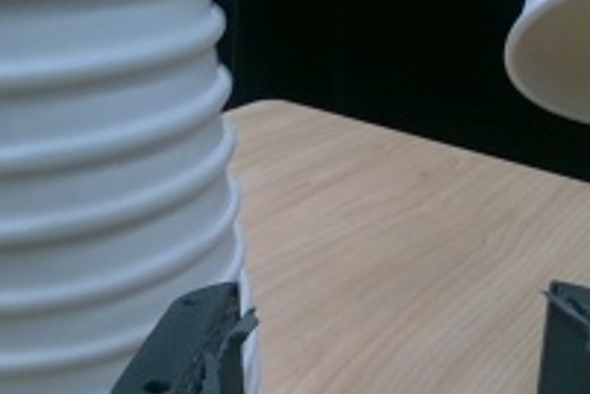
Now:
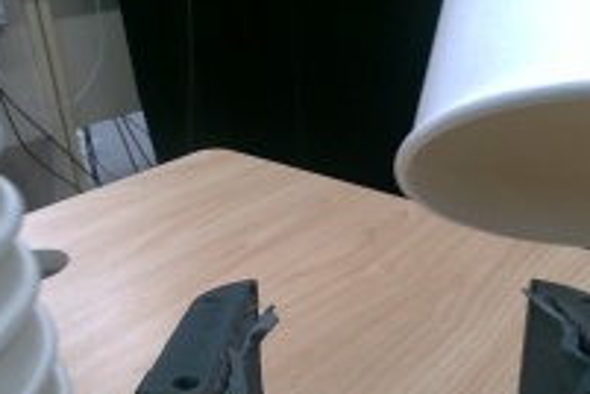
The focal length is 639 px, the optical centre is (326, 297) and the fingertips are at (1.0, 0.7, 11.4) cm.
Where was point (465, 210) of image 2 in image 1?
[556, 98]
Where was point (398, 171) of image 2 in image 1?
[501, 60]
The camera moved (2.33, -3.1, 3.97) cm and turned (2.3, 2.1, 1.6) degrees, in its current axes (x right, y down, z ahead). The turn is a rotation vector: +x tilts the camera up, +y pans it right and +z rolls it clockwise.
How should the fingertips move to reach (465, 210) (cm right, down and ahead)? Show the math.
Match in image 1: (556, 98)
Lens distortion: small
Without the rotation = (556, 98) rotated by (-2.3, -2.1, -1.6) degrees = (522, 122)
Disparity in y = 122 - 210 = -88 px
Pixels from centre = 122 - 297 = -175 px
Depth = (focal length · move down - pixels from centre · move ahead) / disparity = (639 · (-3.1) - (-175) · 3.97) / (-88) = (-1980.9 - (-694.75)) / (-88) = -1286.15 / (-88) = 14.6 cm
Right of the camera = (x - centre x) · depth / focal length = (465 - 326) · 14.6 / 639 = 3.2 cm
Down from the camera = (y - centre y) · depth / focal length = (210 - 297) · 14.6 / 639 = -2.0 cm
From the fingertips = (right, down, depth) - fingertips = (3.2, -2.0, 14.6) - (1.0, 0.7, 11.4) = (2.2, -2.7, 3.2) cm
Would closing now pinch that exact spot? no
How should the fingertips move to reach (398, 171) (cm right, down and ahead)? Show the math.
Match in image 1: (501, 60)
Lens distortion: small
Without the rotation = (501, 60) rotated by (-2.3, -2.1, -1.6) degrees = (468, 86)
Disparity in y = 86 - 171 = -85 px
Pixels from centre = 86 - 297 = -211 px
Depth = (focal length · move down - pixels from centre · move ahead) / disparity = (639 · (-3.1) - (-211) · 3.97) / (-85) = (-1980.9 - (-837.67)) / (-85) = -1143.23 / (-85) = 13.4 cm
Right of the camera = (x - centre x) · depth / focal length = (398 - 326) · 13.4 / 639 = 1.5 cm
Down from the camera = (y - centre y) · depth / focal length = (171 - 297) · 13.4 / 639 = -2.6 cm
From the fingertips = (right, down, depth) - fingertips = (1.5, -2.6, 13.4) - (1.0, 0.7, 11.4) = (0.5, -3.3, 2.0) cm
Would closing now pinch that exact spot? no
